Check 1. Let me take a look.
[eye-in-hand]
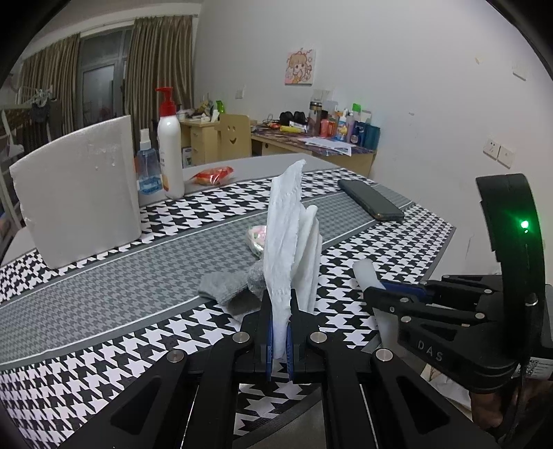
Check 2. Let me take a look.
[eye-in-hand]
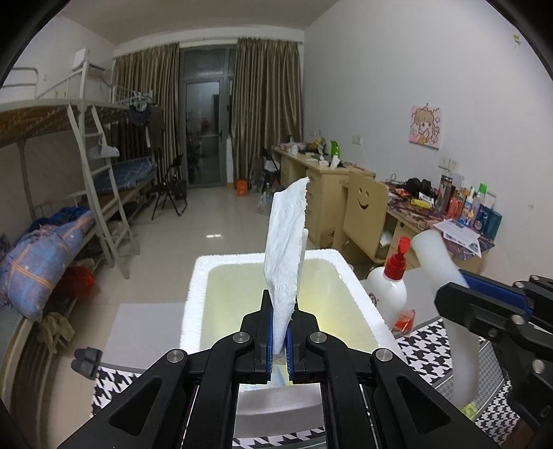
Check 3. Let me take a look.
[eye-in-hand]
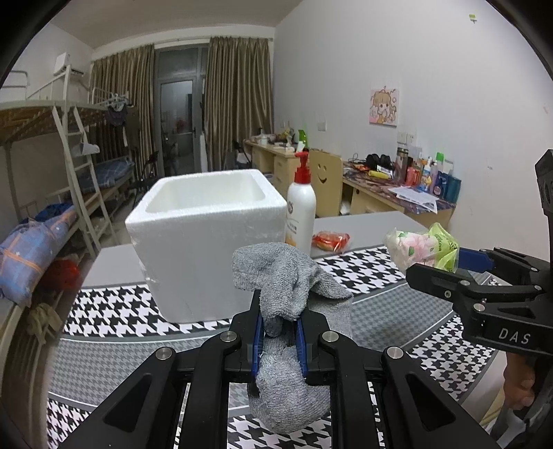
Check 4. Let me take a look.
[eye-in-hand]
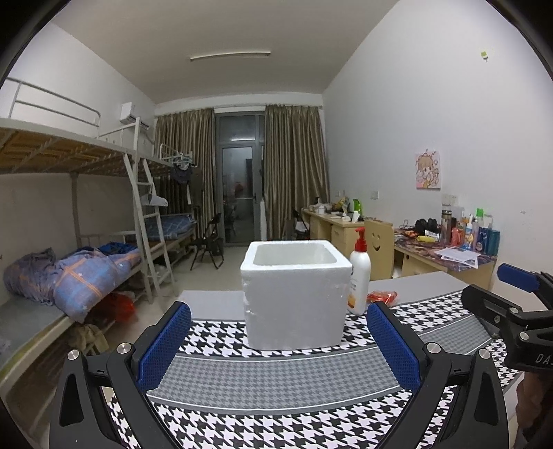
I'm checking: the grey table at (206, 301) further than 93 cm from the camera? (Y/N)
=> N
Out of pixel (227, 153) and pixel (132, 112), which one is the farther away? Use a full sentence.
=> Of the pair pixel (227, 153) and pixel (132, 112), the one farther out is pixel (227, 153).
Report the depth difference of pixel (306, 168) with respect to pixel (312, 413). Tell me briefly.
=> The range offset of pixel (306, 168) beyond pixel (312, 413) is 355.8 cm.
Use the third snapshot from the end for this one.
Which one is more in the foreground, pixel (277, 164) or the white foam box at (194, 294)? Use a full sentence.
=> Between pixel (277, 164) and the white foam box at (194, 294), the one closer to the camera is the white foam box at (194, 294).
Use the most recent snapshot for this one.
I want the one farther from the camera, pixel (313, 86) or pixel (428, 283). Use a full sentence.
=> Ranking pixel (313, 86) and pixel (428, 283) by depth, the farther comes out as pixel (313, 86).
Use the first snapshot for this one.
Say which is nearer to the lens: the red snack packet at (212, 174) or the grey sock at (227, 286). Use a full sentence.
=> Out of the red snack packet at (212, 174) and the grey sock at (227, 286), closest to the camera is the grey sock.
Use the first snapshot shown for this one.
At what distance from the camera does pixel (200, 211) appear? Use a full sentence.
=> Relative to the camera, pixel (200, 211) sits at a depth of 31.3 cm.
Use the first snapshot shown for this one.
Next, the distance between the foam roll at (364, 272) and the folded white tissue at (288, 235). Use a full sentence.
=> The foam roll at (364, 272) and the folded white tissue at (288, 235) are 11.5 cm apart.
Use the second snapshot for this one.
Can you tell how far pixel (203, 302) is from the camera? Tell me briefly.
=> From the lens, pixel (203, 302) is about 17.9 cm away.
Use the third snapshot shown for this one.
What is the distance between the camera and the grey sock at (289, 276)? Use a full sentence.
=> Looking through the camera, the grey sock at (289, 276) is about 9.9 cm away.
